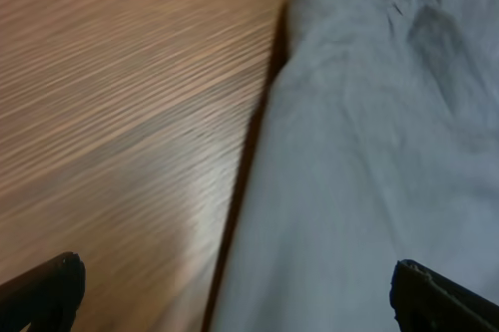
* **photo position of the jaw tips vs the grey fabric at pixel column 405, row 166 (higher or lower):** Lower
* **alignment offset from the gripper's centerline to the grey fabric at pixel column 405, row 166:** Right: 5.0 inches / down: 1.6 inches
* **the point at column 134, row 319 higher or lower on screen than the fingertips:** Lower
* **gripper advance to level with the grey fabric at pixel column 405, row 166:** 5.8 inches
